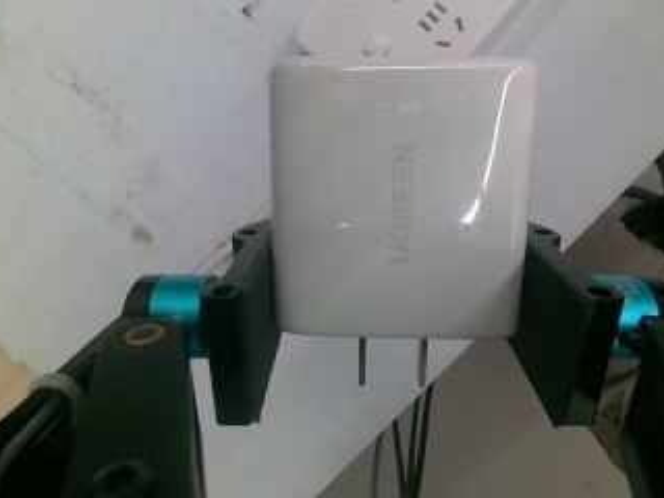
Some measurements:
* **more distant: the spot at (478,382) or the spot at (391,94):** spot at (478,382)
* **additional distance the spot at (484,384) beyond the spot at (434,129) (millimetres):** 887
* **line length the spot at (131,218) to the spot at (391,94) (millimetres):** 272
